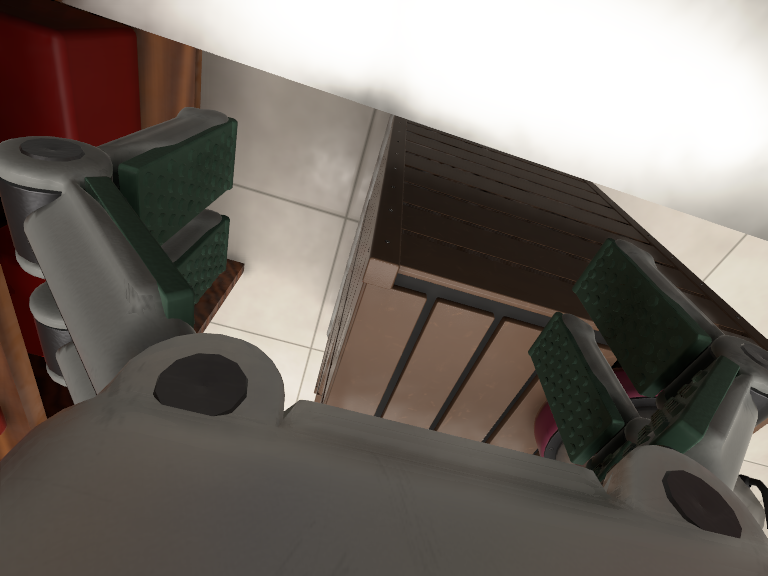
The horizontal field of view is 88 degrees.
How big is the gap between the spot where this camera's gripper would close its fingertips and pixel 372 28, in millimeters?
119

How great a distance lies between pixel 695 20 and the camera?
0.563 ft

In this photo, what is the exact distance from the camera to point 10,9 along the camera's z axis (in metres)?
0.51

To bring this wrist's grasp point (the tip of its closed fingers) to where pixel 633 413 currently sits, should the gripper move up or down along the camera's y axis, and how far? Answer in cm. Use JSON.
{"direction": "down", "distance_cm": 4.5}

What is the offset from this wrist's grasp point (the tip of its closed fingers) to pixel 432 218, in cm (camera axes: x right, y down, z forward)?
(5.2, -7.3, 35.1)

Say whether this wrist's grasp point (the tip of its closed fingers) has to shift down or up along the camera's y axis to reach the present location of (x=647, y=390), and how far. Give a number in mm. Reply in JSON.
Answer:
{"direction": "down", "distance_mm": 35}

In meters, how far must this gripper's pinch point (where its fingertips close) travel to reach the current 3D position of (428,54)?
0.11

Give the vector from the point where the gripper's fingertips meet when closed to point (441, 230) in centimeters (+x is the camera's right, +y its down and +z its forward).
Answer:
(6.0, -5.5, 33.0)

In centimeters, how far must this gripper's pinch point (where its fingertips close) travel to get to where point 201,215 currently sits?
6.3

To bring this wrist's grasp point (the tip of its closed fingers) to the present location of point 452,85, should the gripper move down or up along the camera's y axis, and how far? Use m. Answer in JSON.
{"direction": "up", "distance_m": 0.086}

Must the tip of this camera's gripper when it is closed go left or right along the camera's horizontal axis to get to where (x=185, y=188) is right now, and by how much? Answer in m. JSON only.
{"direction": "left", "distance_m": 0.051}

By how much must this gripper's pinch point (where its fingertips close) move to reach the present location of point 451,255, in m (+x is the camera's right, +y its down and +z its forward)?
(0.064, -0.023, 0.286)

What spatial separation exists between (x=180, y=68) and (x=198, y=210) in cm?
73.7

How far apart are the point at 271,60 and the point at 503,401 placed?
16.09 inches

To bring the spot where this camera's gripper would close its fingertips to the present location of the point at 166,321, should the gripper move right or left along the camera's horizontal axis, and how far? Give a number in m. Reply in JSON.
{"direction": "left", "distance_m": 0.034}

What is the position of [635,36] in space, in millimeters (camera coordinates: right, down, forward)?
(112, -112, 176)

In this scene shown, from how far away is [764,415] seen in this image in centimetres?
7.9

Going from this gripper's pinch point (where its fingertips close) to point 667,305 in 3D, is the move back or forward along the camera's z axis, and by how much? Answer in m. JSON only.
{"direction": "back", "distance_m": 0.035}

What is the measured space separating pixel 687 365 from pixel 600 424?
25 millimetres

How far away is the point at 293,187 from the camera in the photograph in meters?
1.23
